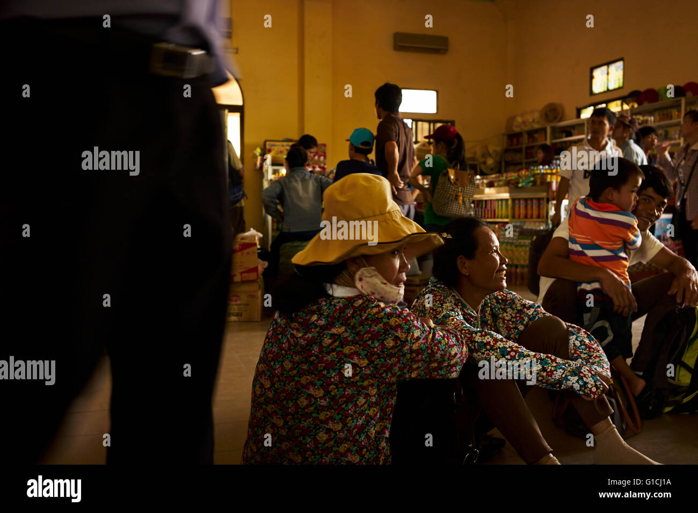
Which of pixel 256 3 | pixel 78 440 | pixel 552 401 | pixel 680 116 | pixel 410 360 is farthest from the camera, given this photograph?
pixel 256 3

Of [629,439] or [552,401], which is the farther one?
[552,401]

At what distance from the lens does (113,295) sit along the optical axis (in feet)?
2.35

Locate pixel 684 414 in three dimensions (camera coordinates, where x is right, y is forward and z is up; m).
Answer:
(1.47, 2.46, -0.69)

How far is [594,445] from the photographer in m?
1.96

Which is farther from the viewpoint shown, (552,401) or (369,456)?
(552,401)

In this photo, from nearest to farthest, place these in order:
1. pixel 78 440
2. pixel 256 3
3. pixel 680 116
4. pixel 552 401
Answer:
pixel 78 440
pixel 552 401
pixel 680 116
pixel 256 3

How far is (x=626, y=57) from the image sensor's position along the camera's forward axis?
8.62 m

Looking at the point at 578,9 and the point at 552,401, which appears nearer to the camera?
the point at 552,401

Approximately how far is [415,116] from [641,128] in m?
5.14

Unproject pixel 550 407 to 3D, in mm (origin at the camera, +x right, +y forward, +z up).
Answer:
(912, 2539, -682)

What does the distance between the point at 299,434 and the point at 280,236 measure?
11.3 ft

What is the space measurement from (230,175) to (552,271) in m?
2.51

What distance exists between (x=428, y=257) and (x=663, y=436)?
212cm

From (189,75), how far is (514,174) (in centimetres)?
694

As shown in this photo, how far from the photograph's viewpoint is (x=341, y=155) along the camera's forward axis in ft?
33.4

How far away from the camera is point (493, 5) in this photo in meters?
11.2

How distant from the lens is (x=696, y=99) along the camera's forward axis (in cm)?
712

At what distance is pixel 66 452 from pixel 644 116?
8.25 metres

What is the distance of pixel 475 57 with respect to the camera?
11055 mm

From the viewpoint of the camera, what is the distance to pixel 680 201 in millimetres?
4508

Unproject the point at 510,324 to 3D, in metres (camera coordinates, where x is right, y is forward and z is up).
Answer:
(0.58, 2.02, -0.25)

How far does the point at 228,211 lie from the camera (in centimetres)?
77
